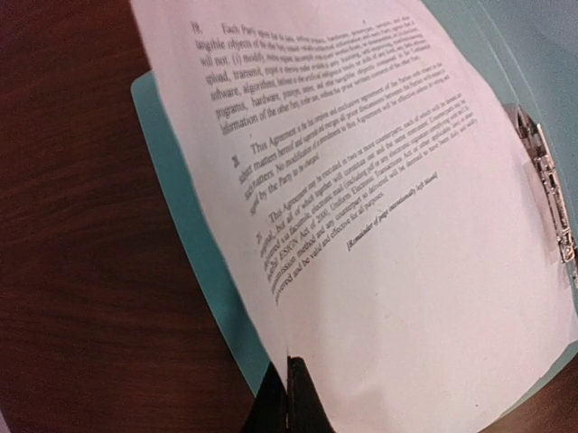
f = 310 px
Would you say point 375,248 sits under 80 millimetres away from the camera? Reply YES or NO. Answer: NO
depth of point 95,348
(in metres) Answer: 0.161
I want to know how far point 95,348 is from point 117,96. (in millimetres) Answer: 164
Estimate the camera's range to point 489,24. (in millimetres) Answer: 160
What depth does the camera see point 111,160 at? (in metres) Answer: 0.164
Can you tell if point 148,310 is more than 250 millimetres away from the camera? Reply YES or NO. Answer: NO
